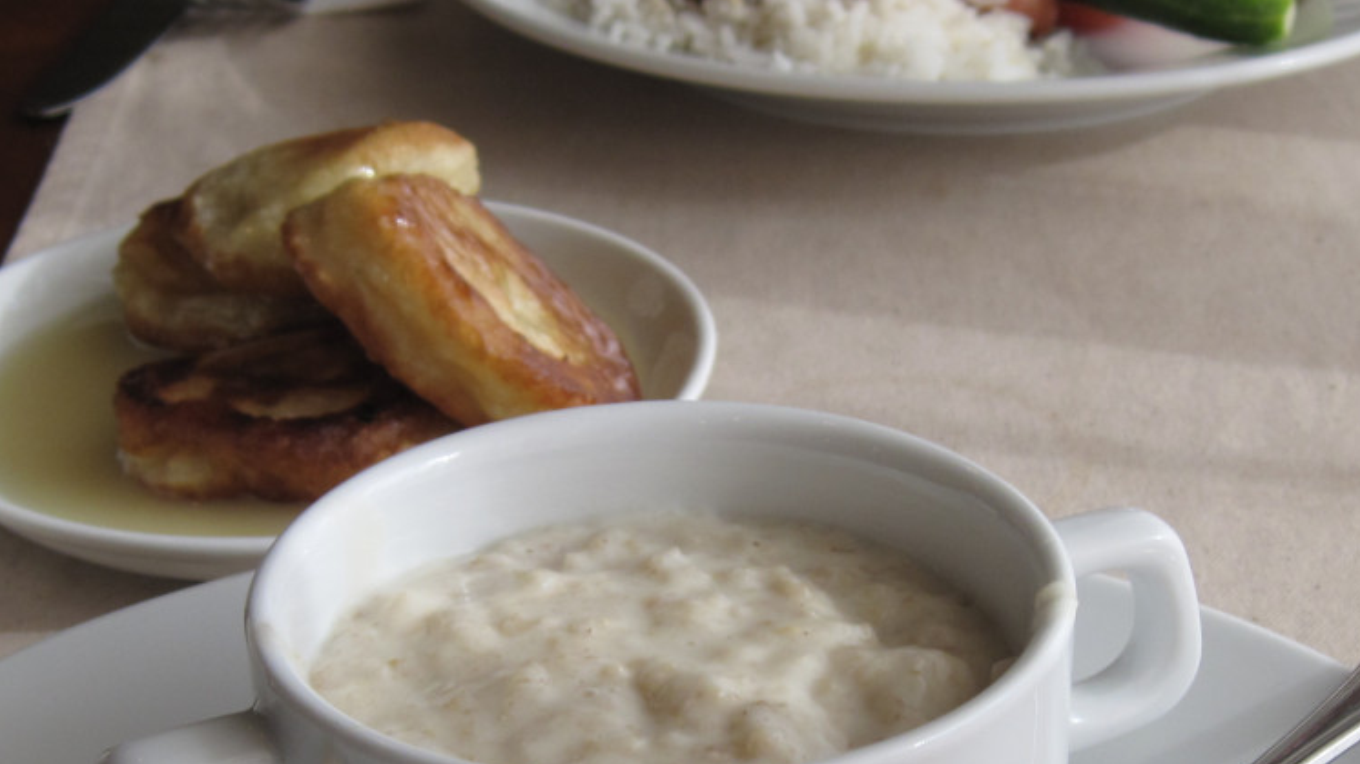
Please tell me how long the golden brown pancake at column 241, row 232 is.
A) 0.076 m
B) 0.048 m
A

